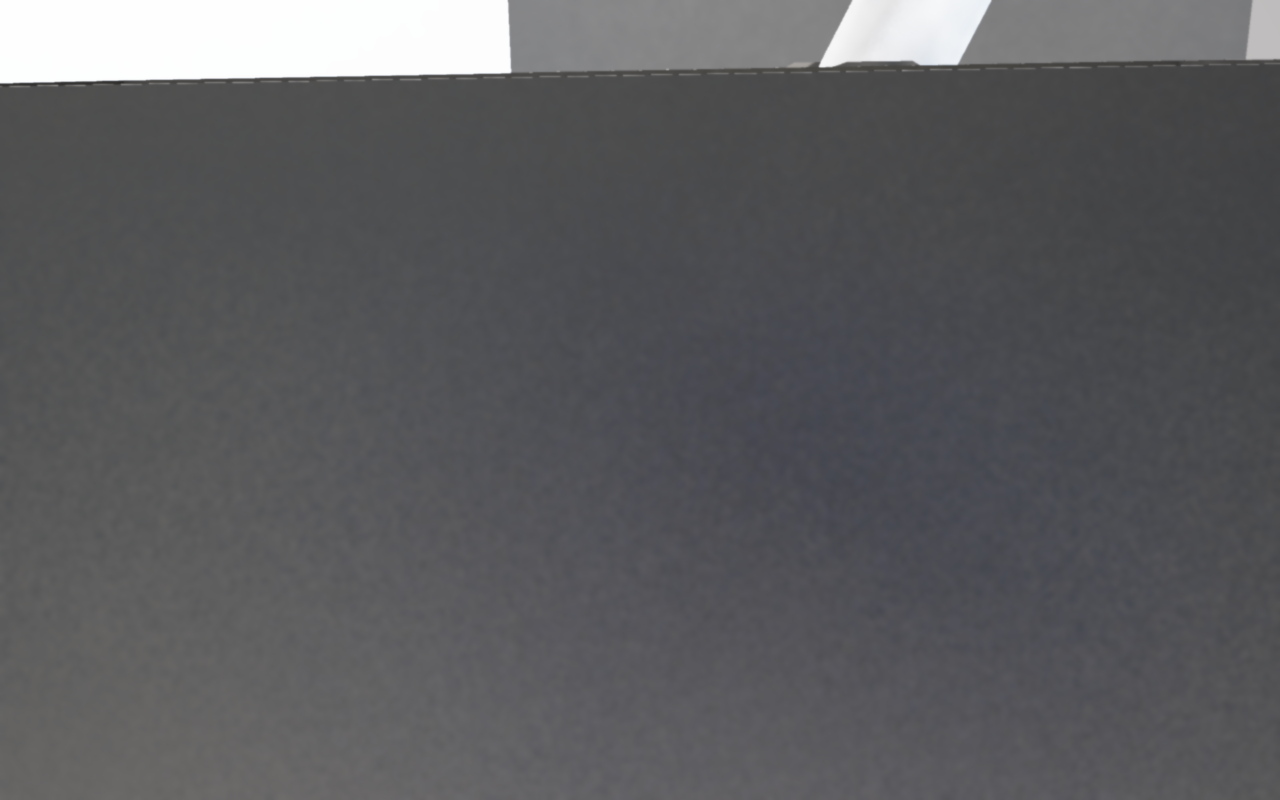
Find the distance between the surface at (82, 721) and the camera. A rough figure will do. Reply in plain English. -> It's about 168 mm away.
Depth of the surface at (126, 710) from the viewer? A rough figure will do. Reply in plain English. -> The camera is 166 mm from the surface at (126, 710).
Answer this for the image: the surface at (669, 130) closer to the camera than the surface at (938, 40)? (yes/no) -> Yes
How far is it from the surface at (938, 40) over to the surface at (669, 130)? A rough figure will do. Reply in plain English. -> They're about 504 mm apart.
Let me check the distance from the surface at (128, 118) to the surface at (126, 710). A rough figure will do. Reply in plain English. -> 81 mm or so.
Estimate how far from the lens the surface at (637, 570) is. A rough figure will do. Reply in plain English. -> Somewhere near 154 mm.
Report the depth value at the surface at (128, 118). A rough figure will do. Reply in plain English. -> It's about 144 mm away.
What depth would a depth sensor at the camera report for the surface at (940, 247)? A rough figure will do. Reply in plain English. -> Approximately 139 mm.
